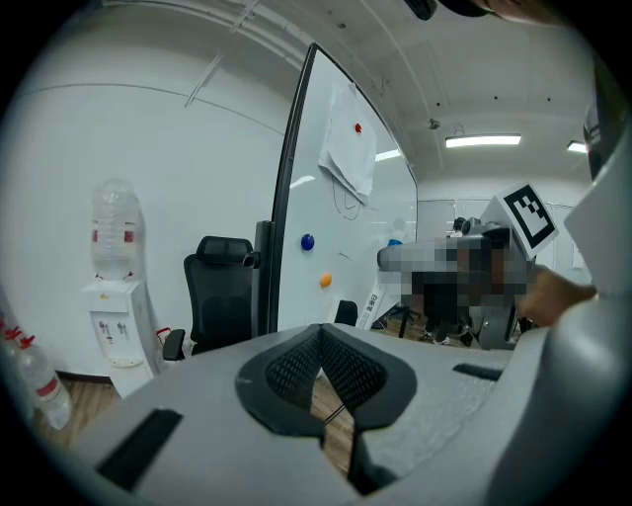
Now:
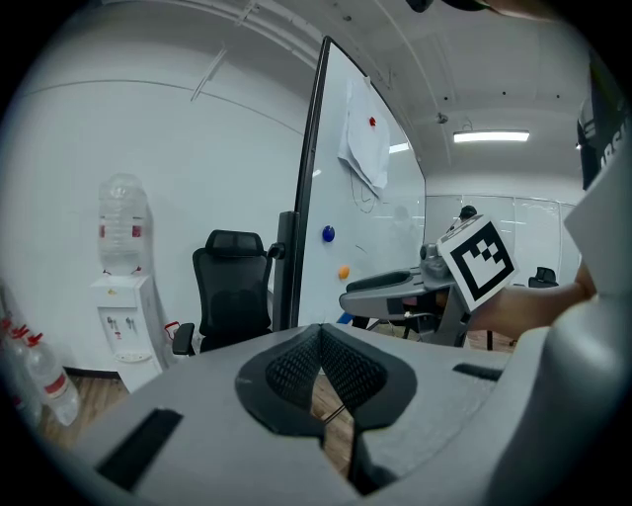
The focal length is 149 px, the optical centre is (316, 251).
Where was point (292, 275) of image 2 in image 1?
[268, 284]
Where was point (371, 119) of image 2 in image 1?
[357, 125]
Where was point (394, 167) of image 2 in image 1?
[382, 174]
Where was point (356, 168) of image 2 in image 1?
[338, 175]
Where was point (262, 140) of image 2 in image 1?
[254, 147]
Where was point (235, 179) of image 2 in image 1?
[227, 185]
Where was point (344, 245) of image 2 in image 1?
[325, 253]
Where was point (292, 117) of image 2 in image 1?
[285, 123]
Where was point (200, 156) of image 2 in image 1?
[193, 162]
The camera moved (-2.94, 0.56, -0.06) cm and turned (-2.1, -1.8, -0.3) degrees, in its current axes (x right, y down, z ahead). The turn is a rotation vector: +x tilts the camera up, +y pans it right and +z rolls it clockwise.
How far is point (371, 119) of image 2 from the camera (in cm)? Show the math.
In image 1: (357, 125)
Lens distortion: too large to triangulate
Depth ≈ 33.9 cm
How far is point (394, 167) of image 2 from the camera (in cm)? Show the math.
In image 1: (382, 174)
Lens distortion: too large to triangulate
Depth ≈ 48.5 cm
